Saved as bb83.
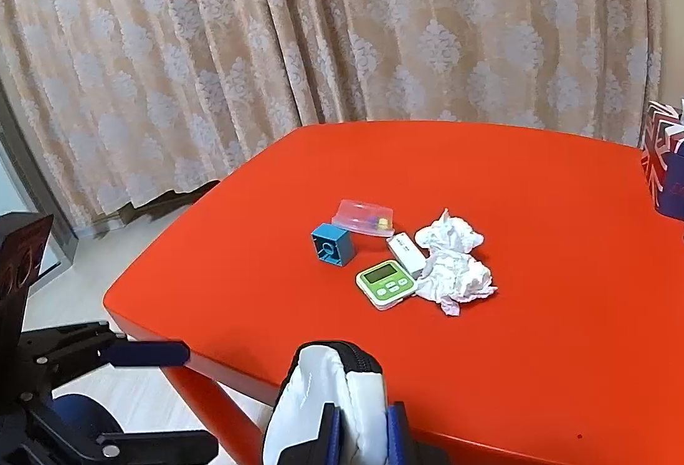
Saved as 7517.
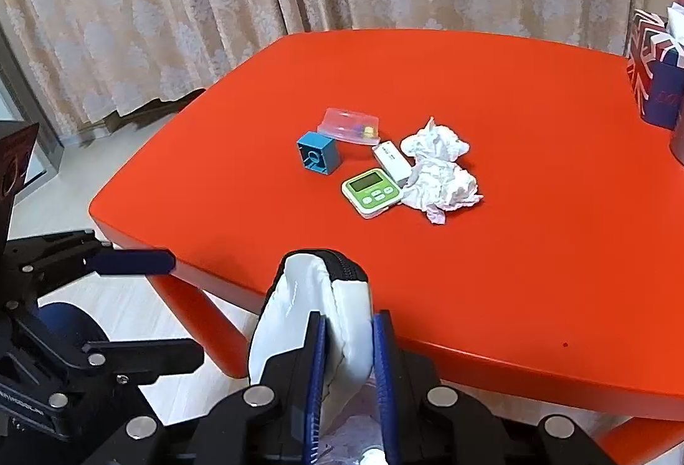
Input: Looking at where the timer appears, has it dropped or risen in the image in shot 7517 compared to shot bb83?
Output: risen
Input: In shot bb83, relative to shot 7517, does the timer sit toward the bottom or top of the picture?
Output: bottom
